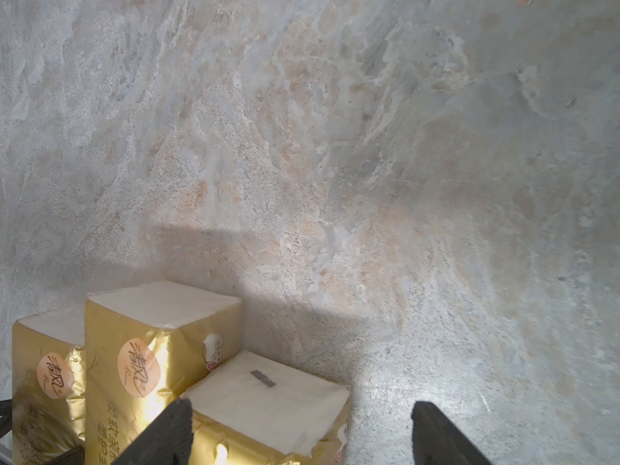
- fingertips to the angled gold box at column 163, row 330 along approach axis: 6.4 centimeters
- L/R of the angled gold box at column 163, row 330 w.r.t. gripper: left
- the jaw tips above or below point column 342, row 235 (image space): below
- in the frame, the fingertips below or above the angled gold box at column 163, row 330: below
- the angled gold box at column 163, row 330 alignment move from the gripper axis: left 7.6 centimeters / down 2.6 centimeters
